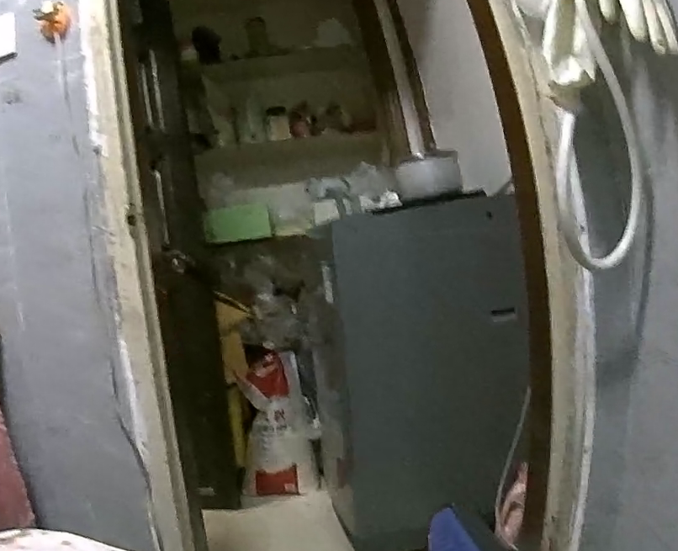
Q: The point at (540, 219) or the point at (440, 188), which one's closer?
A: the point at (540, 219)
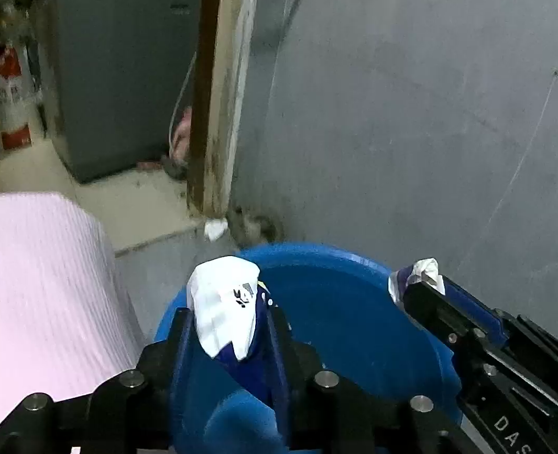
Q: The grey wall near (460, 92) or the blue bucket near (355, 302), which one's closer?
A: the blue bucket
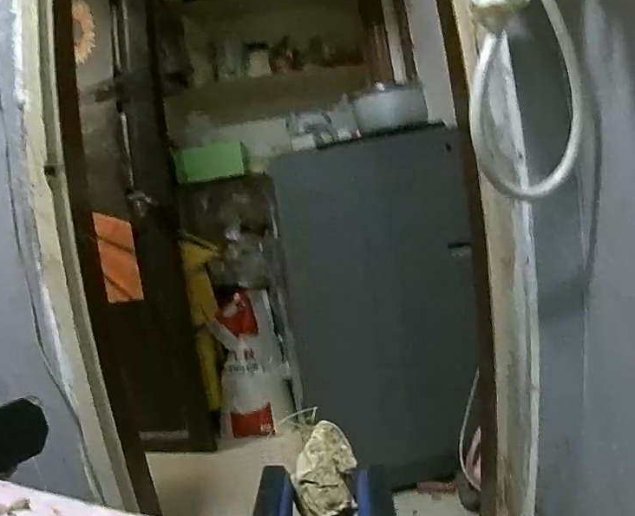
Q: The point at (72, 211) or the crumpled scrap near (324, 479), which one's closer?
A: the crumpled scrap near (324, 479)
